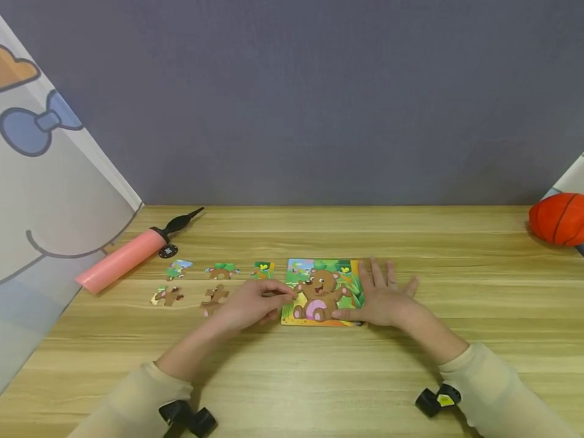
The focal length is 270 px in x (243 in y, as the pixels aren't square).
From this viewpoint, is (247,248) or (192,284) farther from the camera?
(247,248)

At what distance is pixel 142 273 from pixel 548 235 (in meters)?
0.822

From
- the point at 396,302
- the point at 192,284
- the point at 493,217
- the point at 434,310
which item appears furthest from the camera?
the point at 493,217

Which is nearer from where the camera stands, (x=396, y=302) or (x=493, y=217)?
(x=396, y=302)

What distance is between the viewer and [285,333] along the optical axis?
455 mm

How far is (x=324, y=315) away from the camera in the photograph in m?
0.470

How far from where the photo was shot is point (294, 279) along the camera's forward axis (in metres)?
0.531

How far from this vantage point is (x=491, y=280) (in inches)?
19.19

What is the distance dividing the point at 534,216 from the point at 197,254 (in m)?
0.719

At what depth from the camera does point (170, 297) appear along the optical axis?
527mm

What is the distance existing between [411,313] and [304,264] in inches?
9.22

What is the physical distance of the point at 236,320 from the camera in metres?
0.388

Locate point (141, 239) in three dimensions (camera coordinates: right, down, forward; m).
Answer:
(-0.305, 0.045, 0.589)

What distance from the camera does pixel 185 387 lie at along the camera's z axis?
14.18 inches

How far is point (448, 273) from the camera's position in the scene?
506 mm

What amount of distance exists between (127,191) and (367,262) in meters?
0.571

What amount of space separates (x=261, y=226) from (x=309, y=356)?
1.042 ft

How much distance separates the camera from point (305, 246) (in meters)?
0.592

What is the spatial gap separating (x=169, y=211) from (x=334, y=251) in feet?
1.394

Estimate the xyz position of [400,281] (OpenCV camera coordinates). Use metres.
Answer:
(0.206, 0.132, 0.505)

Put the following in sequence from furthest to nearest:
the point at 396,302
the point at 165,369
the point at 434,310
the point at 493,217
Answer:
the point at 493,217 > the point at 434,310 > the point at 396,302 > the point at 165,369

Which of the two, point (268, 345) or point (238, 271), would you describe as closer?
point (268, 345)

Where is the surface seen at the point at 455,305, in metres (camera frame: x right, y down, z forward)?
(0.286, 0.168, 0.457)
